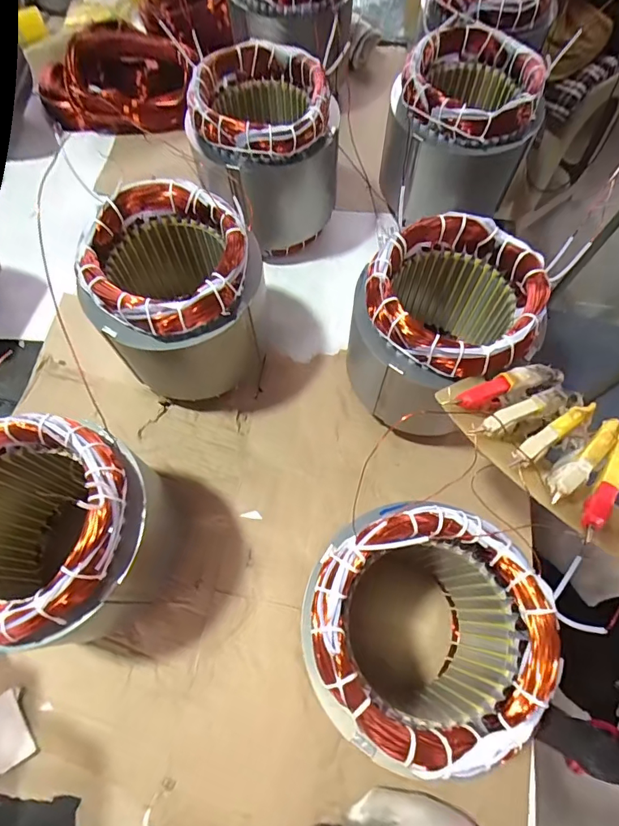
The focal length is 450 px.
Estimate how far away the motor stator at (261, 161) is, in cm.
50.2
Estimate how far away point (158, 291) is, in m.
0.348
